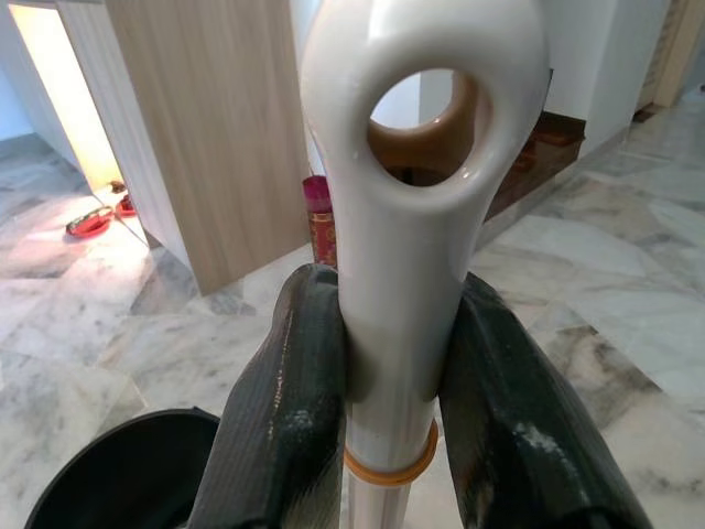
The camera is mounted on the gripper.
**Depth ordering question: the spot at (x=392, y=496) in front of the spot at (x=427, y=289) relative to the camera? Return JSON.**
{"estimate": false}

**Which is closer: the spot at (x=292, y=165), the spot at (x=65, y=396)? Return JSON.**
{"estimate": "spot at (x=65, y=396)"}

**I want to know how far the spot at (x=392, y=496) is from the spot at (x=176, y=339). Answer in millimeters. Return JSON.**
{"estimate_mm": 1125}

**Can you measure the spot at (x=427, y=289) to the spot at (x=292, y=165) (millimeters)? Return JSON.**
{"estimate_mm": 1273}

